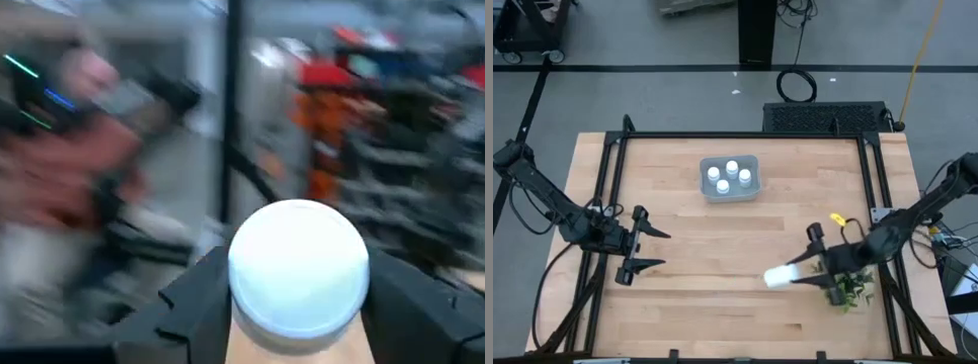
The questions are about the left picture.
(1) I need to know which is nearer the camera, the spot at pixel (x=428, y=341) or the bottle at (x=297, y=273).
Solution: The spot at pixel (x=428, y=341).
(2) which is deeper the spot at pixel (x=408, y=361) or the spot at pixel (x=435, y=31)
Solution: The spot at pixel (x=435, y=31) is more distant.
(3) The spot at pixel (x=416, y=265): less than 0.3 meters from camera?
Solution: No
